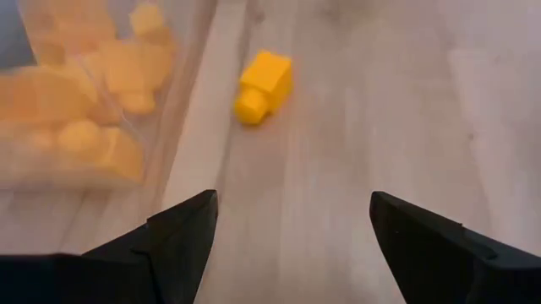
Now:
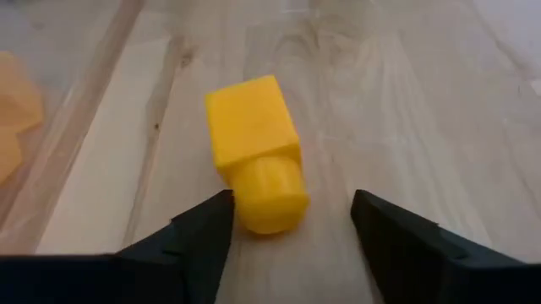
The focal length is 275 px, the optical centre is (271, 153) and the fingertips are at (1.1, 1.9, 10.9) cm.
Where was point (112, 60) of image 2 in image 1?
[211, 15]
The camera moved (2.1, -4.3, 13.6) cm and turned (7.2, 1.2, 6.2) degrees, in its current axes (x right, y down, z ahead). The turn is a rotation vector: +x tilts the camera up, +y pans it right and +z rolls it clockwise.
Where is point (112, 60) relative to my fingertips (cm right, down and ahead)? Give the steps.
Match in image 1: (211, 15)
Lens distortion: small
With the camera's turn undone = (211, 15) rotated by (-7.2, -1.2, -6.2) degrees = (196, 62)
Disparity in x = 196 - 112 = 84 px
Pixels from centre = 196 - 271 = -75 px
Depth = (focal length * move right - pixels from centre * move ahead) / disparity = (275 * 2.1 - (-75) * 13.6) / 84 = (577.5 - (-1020)) / 84 = 1597.5 / 84 = 19.0 cm
Right of the camera = (x - centre x) * depth / focal length = (112 - 271) * 19.0 / 275 = -11.0 cm
Down from the camera = (y - centre y) * depth / focal length = (60 - 153) * 19.0 / 275 = -6.4 cm
Offset = (right, down, depth) - fingertips = (-11.0, -6.4, 19.0) - (1.1, 1.9, 10.9) = (-12.1, -8.3, 8.1) cm
Would the fingertips close on that exact spot? no
